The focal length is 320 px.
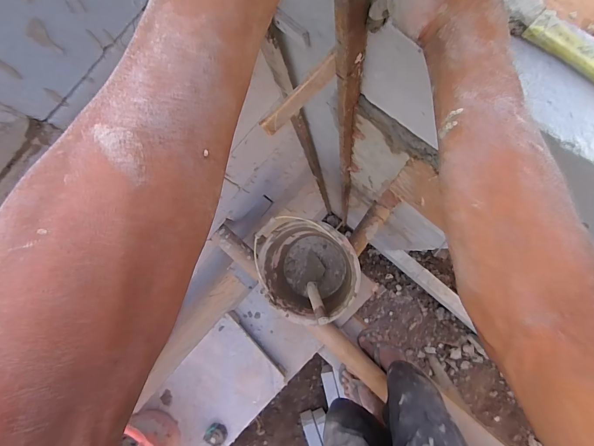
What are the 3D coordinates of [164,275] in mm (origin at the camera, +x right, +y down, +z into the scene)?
(-56, 22, 133)

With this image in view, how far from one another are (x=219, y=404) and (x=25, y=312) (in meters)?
1.181

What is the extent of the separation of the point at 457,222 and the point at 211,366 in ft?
3.608

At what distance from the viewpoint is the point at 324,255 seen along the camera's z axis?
1047 millimetres

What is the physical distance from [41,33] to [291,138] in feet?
2.521

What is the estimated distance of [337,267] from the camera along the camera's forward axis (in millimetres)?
1038

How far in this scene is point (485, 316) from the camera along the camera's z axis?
228mm

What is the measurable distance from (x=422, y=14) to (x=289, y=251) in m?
0.870

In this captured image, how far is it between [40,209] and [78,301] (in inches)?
1.35

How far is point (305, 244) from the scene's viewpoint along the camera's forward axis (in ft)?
3.478

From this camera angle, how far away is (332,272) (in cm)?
104.3

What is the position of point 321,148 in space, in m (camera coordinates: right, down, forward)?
(0.108, -0.327, 1.388)

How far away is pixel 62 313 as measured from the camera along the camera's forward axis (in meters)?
0.106

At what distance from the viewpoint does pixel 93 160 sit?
0.114 metres

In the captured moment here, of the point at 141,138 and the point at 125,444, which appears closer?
the point at 141,138

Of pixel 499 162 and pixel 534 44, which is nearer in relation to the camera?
pixel 499 162

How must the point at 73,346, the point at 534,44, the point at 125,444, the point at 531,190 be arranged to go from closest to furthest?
the point at 73,346 → the point at 531,190 → the point at 534,44 → the point at 125,444

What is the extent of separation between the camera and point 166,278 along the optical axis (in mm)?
134

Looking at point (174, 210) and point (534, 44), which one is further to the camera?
point (534, 44)

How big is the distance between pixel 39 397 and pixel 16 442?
13mm

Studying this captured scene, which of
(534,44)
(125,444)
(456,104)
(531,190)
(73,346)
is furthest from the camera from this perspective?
(125,444)

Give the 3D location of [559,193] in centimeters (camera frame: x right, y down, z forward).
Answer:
(17.2, -2.0, 20.7)

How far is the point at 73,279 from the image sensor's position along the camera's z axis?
108mm
